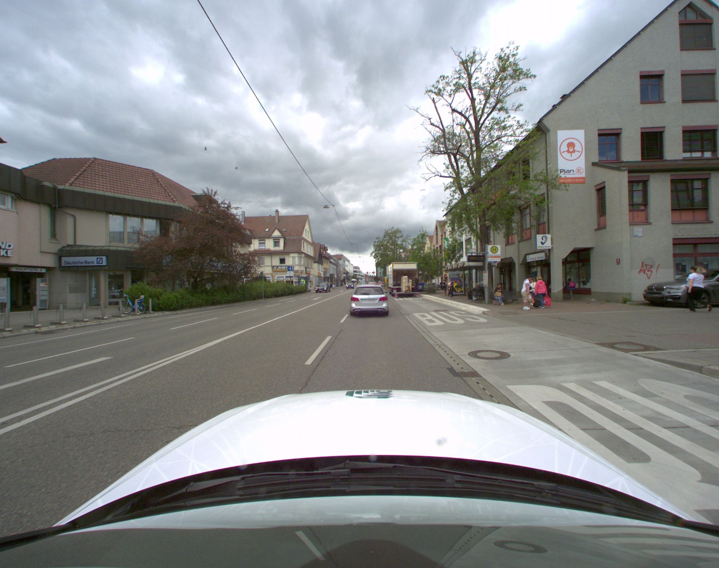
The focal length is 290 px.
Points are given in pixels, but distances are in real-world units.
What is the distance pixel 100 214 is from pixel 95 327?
13.5 m

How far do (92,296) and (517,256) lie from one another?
1178 inches

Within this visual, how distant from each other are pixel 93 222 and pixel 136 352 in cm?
2093

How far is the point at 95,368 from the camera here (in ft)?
17.8

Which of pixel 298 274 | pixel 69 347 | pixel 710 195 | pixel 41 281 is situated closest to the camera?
pixel 69 347

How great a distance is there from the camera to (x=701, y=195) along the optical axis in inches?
570

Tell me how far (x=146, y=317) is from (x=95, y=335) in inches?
234

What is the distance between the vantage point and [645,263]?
14.2 m

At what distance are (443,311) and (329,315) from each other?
562 centimetres

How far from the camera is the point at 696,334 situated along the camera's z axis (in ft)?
21.2

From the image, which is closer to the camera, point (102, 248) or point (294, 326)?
point (294, 326)

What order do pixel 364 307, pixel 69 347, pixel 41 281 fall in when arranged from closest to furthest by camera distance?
pixel 69 347 → pixel 364 307 → pixel 41 281

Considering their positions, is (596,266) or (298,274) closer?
(596,266)

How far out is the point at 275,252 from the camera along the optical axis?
52908mm

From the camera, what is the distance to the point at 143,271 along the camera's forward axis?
22.2 metres

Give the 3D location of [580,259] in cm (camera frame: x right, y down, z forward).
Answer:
(1361, -149, 1733)

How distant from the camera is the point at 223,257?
23431 millimetres

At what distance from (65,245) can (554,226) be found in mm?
31602

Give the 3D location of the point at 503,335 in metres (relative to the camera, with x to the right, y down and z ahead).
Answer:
(3.88, 1.36, 7.60)

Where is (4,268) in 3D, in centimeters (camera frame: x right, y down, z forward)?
(-2436, -103, 2016)

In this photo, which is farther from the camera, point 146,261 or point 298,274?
point 298,274

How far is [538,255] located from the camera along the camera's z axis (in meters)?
17.8

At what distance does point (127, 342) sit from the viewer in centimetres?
804
